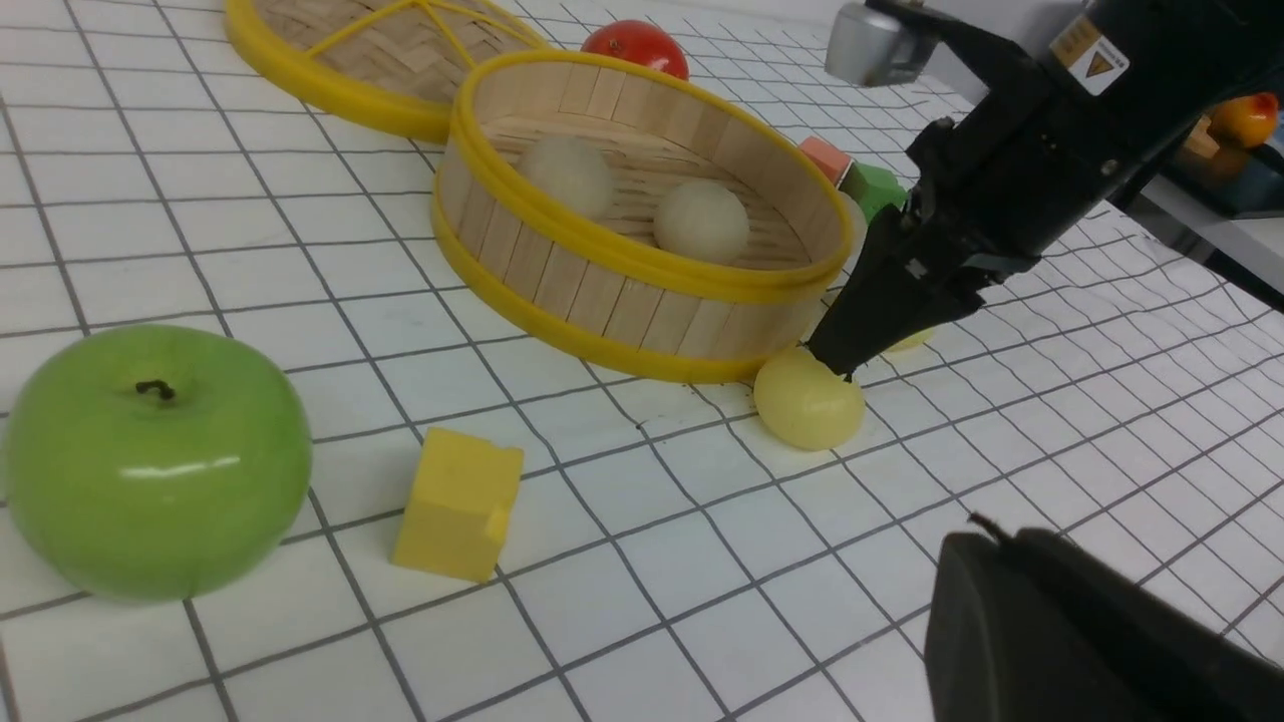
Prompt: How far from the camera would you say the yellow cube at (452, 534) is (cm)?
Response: approximately 29.8 centimetres

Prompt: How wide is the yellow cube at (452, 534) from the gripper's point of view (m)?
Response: approximately 0.033 metres

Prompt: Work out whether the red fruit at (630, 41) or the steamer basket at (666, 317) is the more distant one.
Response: the red fruit

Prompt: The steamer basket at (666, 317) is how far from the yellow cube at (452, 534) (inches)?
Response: approximately 6.1 inches

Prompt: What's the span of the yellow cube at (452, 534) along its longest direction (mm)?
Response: approximately 47 millimetres

